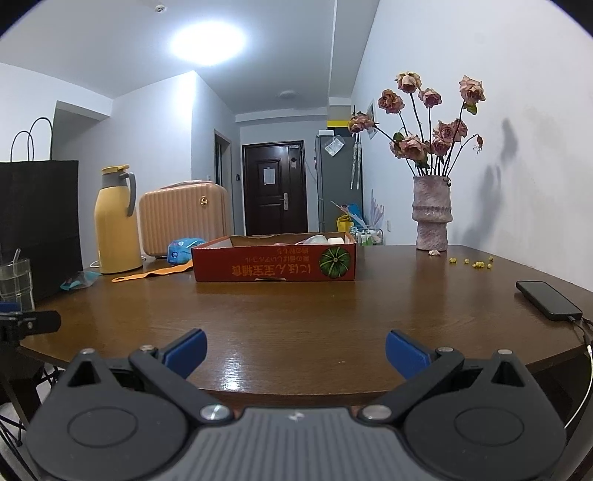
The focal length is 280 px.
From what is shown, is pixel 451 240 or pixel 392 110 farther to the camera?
pixel 451 240

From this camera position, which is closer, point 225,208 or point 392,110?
point 392,110

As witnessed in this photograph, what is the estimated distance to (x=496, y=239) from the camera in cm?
70.9

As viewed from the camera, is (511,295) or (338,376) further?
(511,295)

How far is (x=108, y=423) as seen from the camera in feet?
0.141

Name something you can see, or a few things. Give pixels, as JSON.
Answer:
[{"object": "phone", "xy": [549, 300]}]

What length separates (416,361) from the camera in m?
0.100

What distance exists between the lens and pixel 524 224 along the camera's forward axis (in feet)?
1.840

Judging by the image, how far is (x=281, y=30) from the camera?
200.8cm

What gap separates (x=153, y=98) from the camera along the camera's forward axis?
104.96 inches

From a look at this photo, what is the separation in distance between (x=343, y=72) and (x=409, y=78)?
281.3cm

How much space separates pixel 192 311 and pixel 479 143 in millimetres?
848

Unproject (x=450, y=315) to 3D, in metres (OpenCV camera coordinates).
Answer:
(0.205, 0.065, 0.326)

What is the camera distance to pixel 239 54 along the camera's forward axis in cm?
243.3

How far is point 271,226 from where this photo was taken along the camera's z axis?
200.63 inches

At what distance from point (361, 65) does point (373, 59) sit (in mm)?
626

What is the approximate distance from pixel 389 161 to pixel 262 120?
3528mm

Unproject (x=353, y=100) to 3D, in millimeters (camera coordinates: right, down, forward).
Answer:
(775, -2312, 3271)
